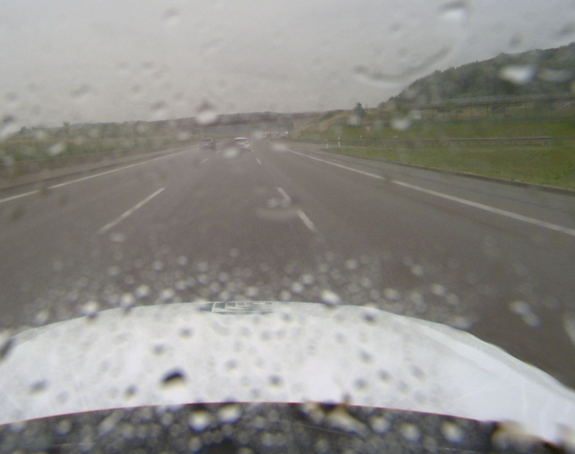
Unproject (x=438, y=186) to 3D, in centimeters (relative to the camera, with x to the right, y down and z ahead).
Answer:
(426, -123, 1345)

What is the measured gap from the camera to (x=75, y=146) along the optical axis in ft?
67.7

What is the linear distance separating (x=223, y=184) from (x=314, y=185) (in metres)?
2.89

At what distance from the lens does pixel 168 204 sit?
32.4 feet

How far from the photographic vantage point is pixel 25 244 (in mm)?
6179

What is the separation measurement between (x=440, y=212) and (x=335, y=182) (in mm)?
5541

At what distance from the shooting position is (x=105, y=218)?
8143mm

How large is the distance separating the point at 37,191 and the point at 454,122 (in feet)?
154

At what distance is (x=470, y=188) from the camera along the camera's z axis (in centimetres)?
1278

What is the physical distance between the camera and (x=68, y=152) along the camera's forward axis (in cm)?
1808

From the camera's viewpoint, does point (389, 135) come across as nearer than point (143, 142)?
No

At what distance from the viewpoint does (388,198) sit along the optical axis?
1127 centimetres

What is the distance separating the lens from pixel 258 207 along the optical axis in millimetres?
9452

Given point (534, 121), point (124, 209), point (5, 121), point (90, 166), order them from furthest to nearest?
point (5, 121), point (534, 121), point (90, 166), point (124, 209)

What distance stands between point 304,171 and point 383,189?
6736mm

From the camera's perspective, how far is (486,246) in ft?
21.1

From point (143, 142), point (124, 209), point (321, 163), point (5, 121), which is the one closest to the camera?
point (124, 209)

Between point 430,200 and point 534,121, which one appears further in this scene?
point 534,121

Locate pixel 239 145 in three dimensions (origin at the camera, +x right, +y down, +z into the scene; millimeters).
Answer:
(-4552, -7425, 40180)

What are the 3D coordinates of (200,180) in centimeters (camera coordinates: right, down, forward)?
(-308, -157, 1505)

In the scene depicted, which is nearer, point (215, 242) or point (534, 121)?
point (215, 242)

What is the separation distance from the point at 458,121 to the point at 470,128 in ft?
14.4

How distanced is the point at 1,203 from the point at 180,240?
6782mm
